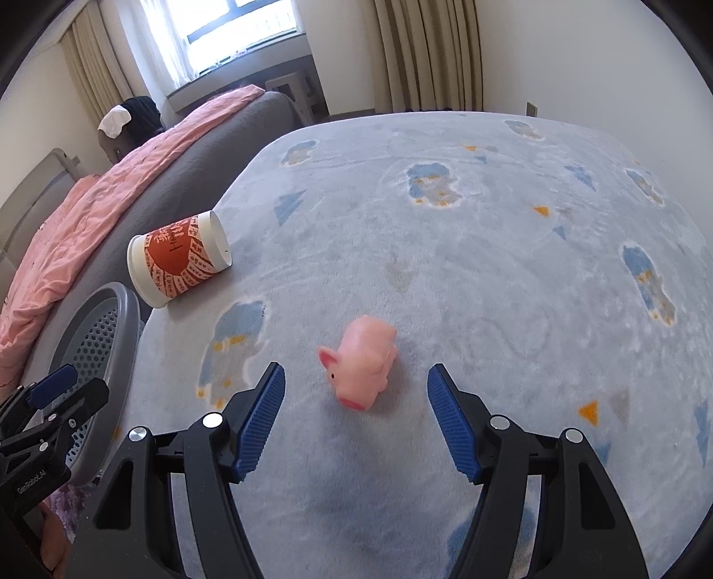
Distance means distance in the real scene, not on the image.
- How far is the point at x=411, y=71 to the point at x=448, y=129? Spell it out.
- One hundred forty-six centimetres
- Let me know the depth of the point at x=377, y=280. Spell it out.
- Nineteen centimetres
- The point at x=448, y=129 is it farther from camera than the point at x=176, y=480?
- Yes
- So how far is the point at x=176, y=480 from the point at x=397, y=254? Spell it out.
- Twenty-three centimetres
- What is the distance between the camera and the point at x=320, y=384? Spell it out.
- Fifteen centimetres
